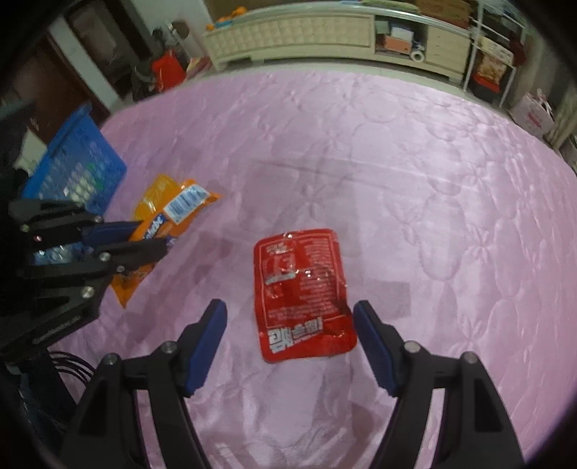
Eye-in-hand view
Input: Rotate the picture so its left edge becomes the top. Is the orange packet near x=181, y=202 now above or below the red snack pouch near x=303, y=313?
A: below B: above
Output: B
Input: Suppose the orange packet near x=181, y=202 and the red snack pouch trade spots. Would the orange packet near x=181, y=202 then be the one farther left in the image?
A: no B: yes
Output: A
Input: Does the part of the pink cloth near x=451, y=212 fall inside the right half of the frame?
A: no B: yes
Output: B
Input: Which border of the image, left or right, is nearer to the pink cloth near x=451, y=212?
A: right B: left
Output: A
